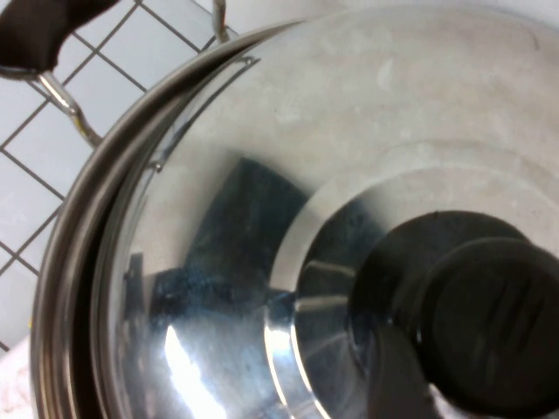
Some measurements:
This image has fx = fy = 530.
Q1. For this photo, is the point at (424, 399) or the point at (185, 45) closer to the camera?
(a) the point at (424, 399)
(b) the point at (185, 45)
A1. (a) the point at (424, 399)

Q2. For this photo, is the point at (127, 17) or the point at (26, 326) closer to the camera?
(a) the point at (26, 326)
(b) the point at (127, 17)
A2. (a) the point at (26, 326)

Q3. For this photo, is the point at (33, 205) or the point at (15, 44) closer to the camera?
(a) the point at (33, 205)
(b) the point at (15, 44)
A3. (b) the point at (15, 44)

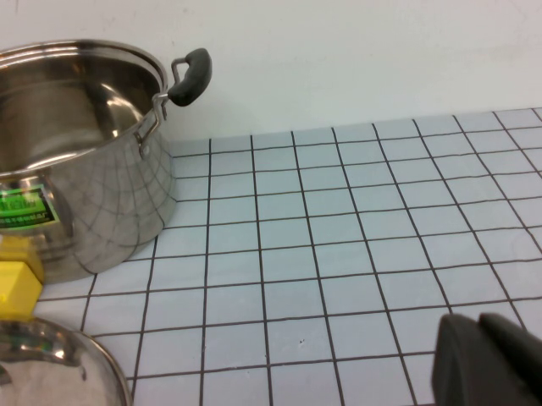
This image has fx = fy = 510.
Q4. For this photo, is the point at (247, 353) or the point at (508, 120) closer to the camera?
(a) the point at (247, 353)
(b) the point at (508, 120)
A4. (a) the point at (247, 353)

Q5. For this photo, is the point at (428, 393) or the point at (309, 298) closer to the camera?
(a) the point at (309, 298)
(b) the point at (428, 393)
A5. (b) the point at (428, 393)

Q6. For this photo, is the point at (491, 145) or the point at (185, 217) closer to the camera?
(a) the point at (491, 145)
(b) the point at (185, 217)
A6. (b) the point at (185, 217)

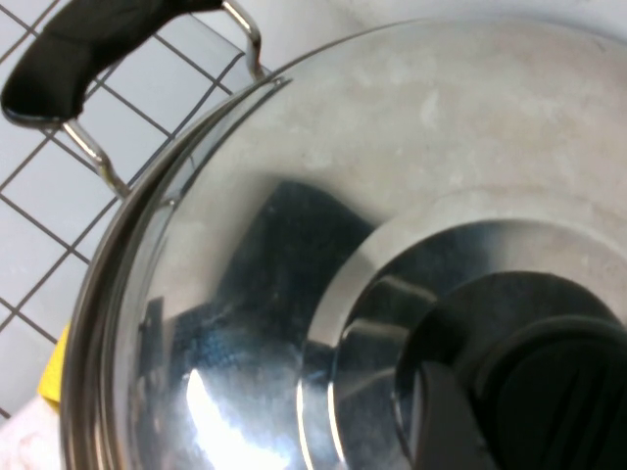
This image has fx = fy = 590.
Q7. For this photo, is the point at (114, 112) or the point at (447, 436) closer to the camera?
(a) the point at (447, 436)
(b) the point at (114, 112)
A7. (a) the point at (447, 436)

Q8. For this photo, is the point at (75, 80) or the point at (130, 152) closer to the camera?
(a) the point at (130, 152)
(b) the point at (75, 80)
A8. (b) the point at (75, 80)

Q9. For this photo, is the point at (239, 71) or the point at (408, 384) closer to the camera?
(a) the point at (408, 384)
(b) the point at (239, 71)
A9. (a) the point at (408, 384)

